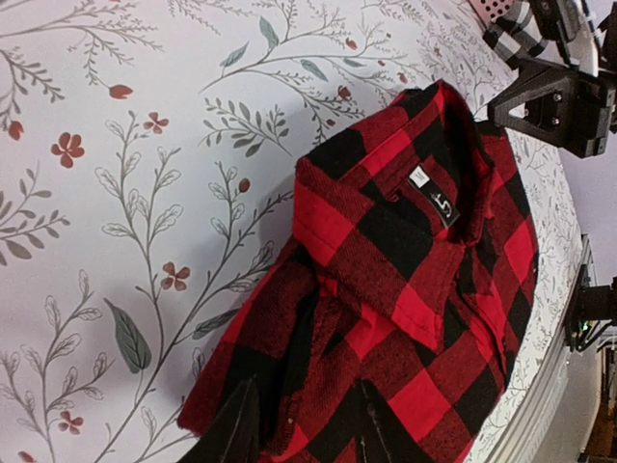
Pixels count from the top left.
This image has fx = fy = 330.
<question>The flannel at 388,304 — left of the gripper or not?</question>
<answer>No.</answer>
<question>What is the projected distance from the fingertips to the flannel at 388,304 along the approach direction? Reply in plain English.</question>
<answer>Roughly 1.8 in ahead of the tips.</answer>
